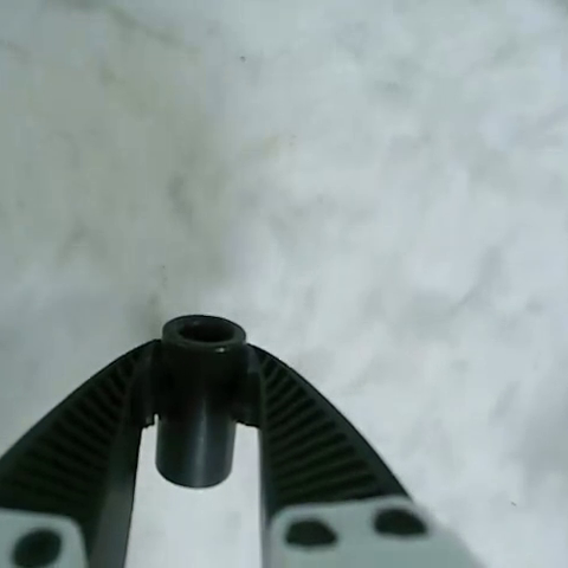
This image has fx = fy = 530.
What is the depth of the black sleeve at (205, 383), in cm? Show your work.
Actual size ≈ 4.0 cm
Edges: (205, 316), (205, 488)
Size in the image = 488 - 316 = 172 px
Depth = focal length × actual size / size in the image = 530 × 4.0 / 172 = 12.3 cm
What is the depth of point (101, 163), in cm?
13.2
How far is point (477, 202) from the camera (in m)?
0.137
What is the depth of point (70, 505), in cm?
8.2
